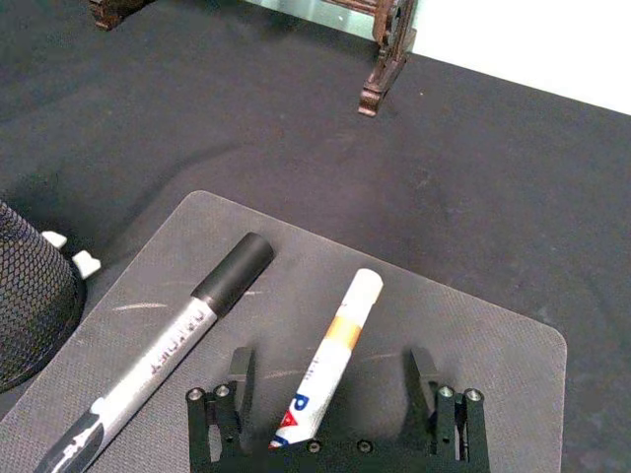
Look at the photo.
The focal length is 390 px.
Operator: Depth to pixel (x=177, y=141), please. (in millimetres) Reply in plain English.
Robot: Somewhere near 267 millimeters.
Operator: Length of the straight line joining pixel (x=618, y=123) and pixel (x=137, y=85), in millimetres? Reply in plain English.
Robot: About 369 millimeters.
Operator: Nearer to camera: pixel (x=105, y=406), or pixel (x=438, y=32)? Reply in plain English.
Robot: Pixel (x=105, y=406) is nearer.
